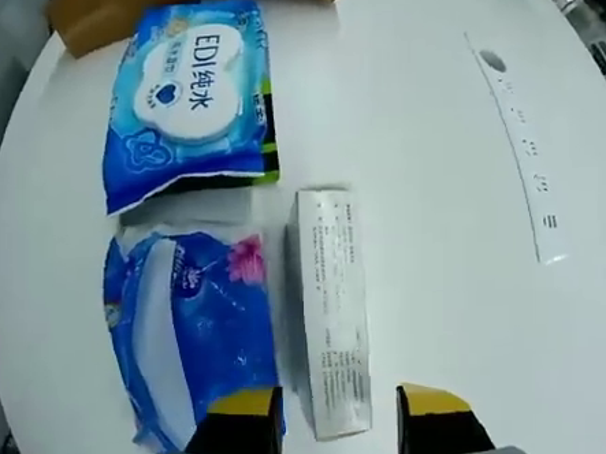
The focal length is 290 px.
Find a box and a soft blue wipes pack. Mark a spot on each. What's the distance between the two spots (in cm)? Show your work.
Box: pixel (324, 229), depth ≈ 12.7 cm
Soft blue wipes pack: pixel (183, 294), depth ≈ 11.7 cm
Gap in the image plane ≈ 7.1 cm
Depth gap = 12.7 − 11.7 = 1.0 cm
Straight-line distance = √(gap in the image plane² + depth gap²) = √(7.1² + 1.0²) = 7.2 cm
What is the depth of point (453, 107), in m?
0.228
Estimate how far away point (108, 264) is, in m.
0.126
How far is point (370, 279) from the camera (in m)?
0.194
